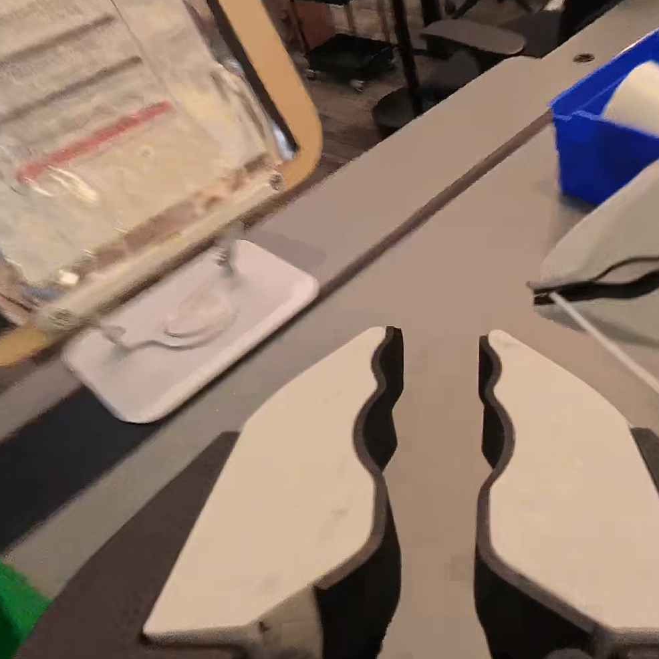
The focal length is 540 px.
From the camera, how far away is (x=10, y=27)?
402 millimetres

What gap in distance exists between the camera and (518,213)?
589 millimetres

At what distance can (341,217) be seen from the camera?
0.673 m

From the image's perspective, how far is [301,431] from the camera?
95 mm

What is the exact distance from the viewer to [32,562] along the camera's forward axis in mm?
453

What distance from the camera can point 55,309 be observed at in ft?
1.378

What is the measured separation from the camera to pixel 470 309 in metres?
0.509

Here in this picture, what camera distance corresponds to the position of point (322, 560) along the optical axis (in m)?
0.070

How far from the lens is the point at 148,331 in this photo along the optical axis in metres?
0.602
